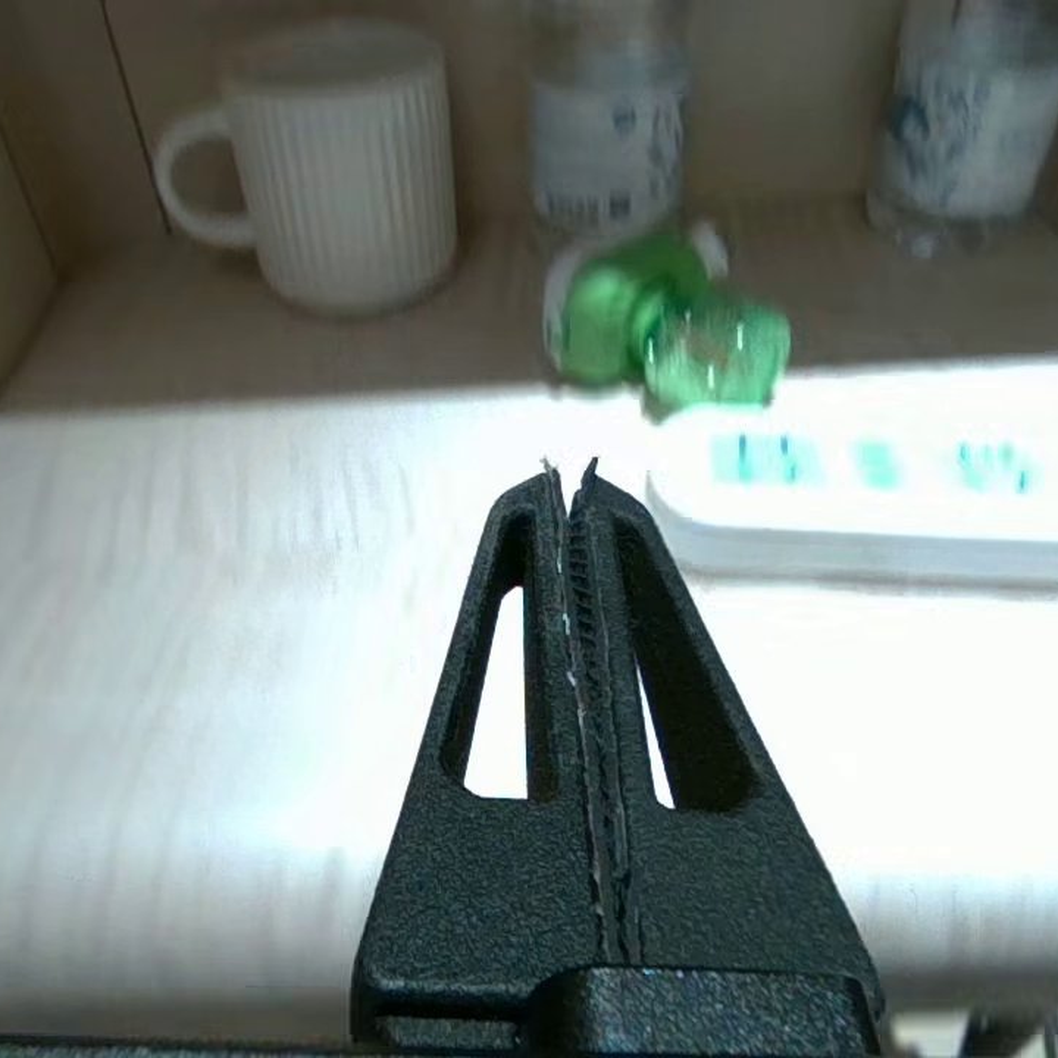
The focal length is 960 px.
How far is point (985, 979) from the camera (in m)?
0.234
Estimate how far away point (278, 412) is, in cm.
35.8
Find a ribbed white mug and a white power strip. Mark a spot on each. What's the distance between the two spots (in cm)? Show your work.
Ribbed white mug: pixel (326, 240), depth ~ 38.2 cm
White power strip: pixel (947, 504), depth ~ 27.1 cm
Offset across the image ~ 22.4 cm
Depth offset = 38.2 - 27.1 = 11.1 cm
Straight-line distance = sqrt(offset across the image**2 + depth offset**2) = sqrt(22.4**2 + 11.1**2) = 25.0 cm
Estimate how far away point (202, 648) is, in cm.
28.1
